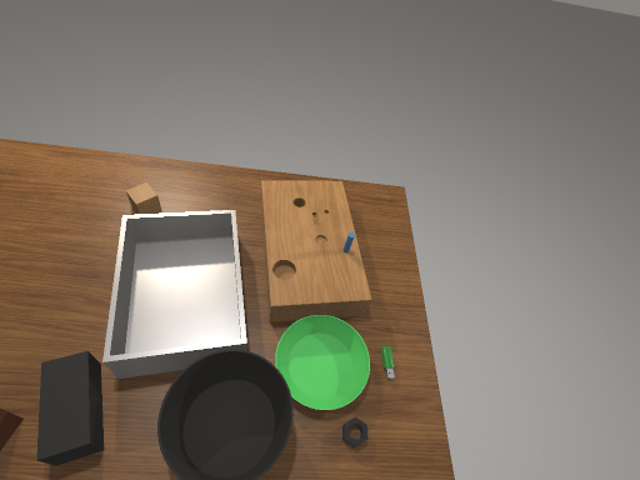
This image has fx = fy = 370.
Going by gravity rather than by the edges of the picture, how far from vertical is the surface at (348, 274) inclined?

90 deg

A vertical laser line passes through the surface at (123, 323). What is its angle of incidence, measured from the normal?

88 deg

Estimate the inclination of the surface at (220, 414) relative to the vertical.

90 deg

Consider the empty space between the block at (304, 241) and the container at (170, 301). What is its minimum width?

3 centimeters

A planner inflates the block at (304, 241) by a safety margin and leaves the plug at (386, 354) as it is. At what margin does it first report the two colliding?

5 centimeters

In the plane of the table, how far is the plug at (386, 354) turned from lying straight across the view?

88 deg

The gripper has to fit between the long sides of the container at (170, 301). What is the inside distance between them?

13 centimeters

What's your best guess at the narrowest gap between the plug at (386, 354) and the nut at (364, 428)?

6 centimeters

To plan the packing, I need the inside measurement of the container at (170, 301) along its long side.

18 centimeters

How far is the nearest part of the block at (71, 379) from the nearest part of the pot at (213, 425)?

6 centimeters

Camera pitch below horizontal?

52 deg

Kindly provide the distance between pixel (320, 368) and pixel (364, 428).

8 centimeters

